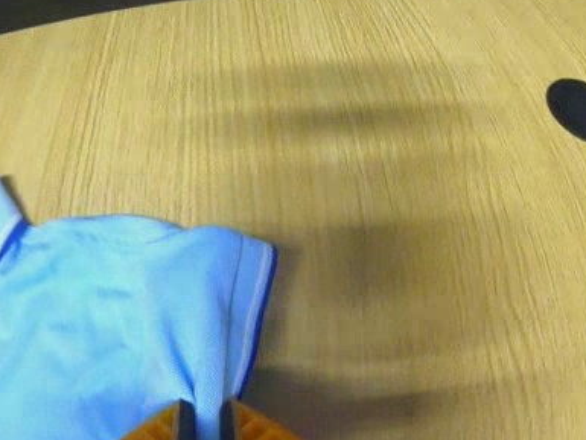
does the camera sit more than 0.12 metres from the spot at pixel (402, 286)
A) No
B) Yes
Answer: B)
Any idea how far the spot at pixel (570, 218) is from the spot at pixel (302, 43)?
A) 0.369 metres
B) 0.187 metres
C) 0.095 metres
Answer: B)
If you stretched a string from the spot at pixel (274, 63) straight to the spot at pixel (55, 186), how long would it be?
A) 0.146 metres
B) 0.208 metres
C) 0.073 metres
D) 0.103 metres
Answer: A)
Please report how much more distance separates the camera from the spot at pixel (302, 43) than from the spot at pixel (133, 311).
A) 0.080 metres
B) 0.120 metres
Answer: A)
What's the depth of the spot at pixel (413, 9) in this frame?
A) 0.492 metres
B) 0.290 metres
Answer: B)
